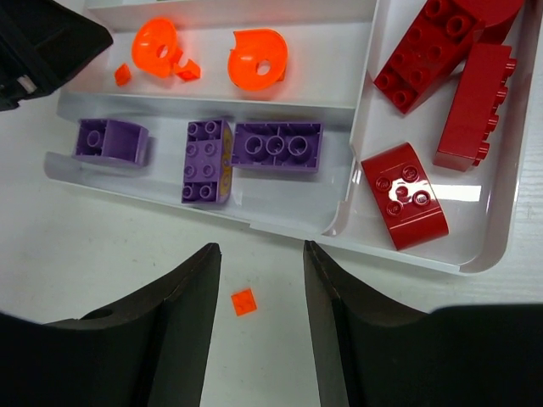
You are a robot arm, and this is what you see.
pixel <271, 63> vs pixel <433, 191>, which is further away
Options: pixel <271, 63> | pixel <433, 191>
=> pixel <271, 63>
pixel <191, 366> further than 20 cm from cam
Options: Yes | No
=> No
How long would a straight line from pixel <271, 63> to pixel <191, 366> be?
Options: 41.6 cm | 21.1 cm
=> 21.1 cm
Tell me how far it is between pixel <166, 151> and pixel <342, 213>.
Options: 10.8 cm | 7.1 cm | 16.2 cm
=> 16.2 cm
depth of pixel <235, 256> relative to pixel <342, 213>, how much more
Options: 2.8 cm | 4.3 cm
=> 4.3 cm
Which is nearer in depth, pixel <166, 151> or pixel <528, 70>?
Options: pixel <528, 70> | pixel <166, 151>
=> pixel <528, 70>
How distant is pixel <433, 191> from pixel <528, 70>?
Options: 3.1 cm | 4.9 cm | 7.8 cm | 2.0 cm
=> 7.8 cm
